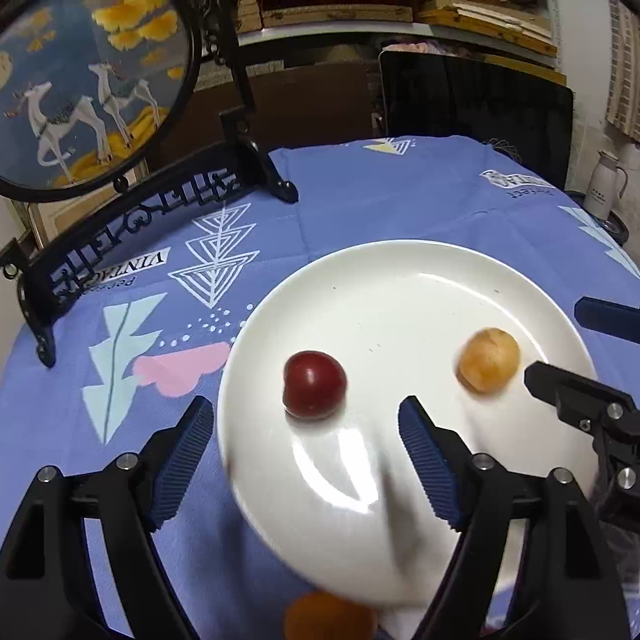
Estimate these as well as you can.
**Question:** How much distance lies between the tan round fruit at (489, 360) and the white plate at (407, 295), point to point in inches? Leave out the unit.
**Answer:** 3.6

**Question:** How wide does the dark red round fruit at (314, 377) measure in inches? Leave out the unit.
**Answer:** 1.4

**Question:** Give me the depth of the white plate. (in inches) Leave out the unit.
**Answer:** 9.2

